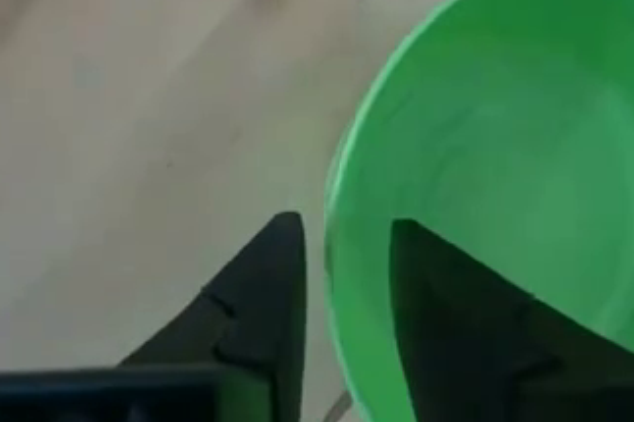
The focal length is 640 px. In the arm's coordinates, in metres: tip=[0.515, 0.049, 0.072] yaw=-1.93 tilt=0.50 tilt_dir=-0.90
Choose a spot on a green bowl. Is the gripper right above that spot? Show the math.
Green bowl: at (595, 134)
Going straight down, the gripper lands at: (287, 225)
Offset right in the picture ≈ 0.078 m
Offset up in the picture ≈ 0.022 m
Picture right, in the arm's axes = (cos(yaw), sin(yaw)) = (cos(-1.93), sin(-1.93)) = (-0.352, -0.936)
Picture up, in the arm's axes = (-sin(yaw), cos(yaw)) = (0.936, -0.352)
Move = offset right × picture right + offset up × picture up = 0.078 × (-0.352, -0.936) + 0.022 × (0.936, -0.352) = (-0.007, -0.081) m
New position = tip + move = (0.515, 0.049) + (-0.007, -0.081) = (0.508, -0.032) m
Distance to move = √((-0.007)² + (-0.081)²) = 0.081 m
Lined up (within 0.02 m)? 0.081 ≥ 0.02, so no
